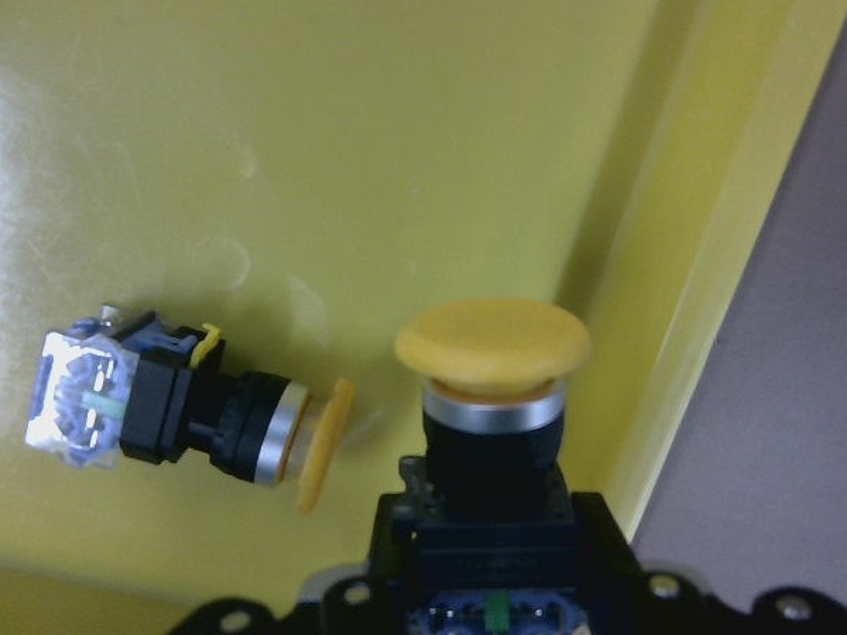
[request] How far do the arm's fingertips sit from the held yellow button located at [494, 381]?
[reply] About 4.8cm
